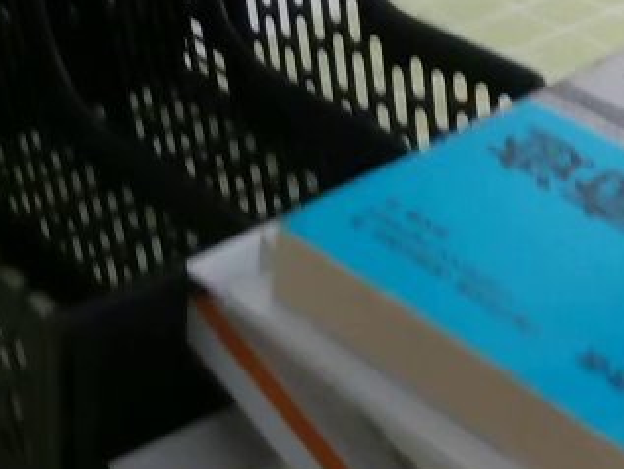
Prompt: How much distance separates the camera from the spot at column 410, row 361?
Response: 297mm

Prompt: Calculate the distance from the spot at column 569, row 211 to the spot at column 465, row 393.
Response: 68mm

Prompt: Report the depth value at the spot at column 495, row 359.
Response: 277mm

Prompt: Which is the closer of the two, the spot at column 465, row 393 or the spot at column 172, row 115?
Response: the spot at column 465, row 393

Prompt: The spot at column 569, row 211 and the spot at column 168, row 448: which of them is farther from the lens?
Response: the spot at column 168, row 448

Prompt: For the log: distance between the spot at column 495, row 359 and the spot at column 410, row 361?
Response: 26mm

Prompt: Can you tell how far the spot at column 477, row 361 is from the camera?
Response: 279mm

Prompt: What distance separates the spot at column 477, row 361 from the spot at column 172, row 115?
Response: 366mm

